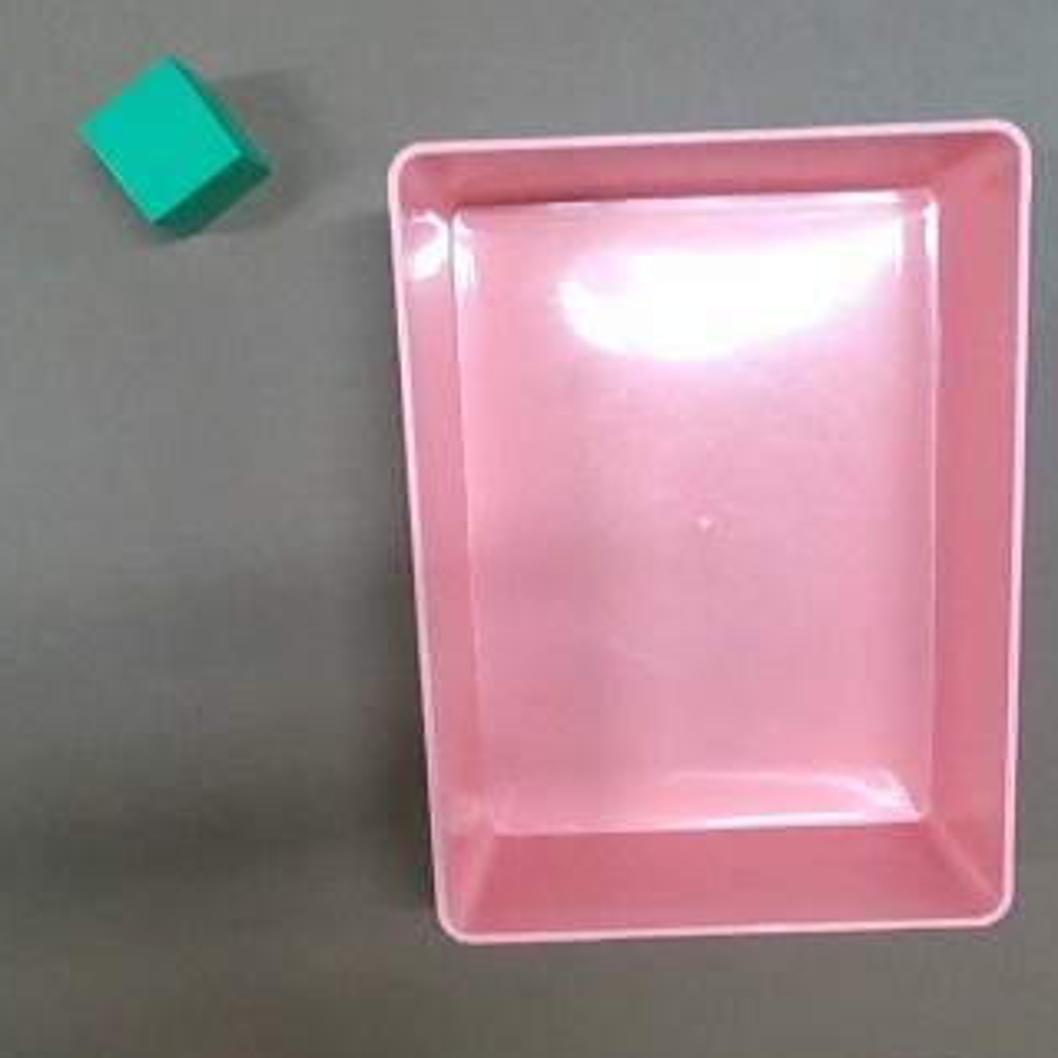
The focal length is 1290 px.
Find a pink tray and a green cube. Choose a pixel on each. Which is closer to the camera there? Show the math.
Pink tray: at (714, 369), depth ≈ 59.1 cm
Green cube: at (170, 144), depth ≈ 53.0 cm
Compare the depths: 53.0 < 59.1
Closer: green cube
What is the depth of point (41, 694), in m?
0.631
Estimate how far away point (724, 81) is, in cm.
56.6
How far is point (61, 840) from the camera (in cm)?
64.7
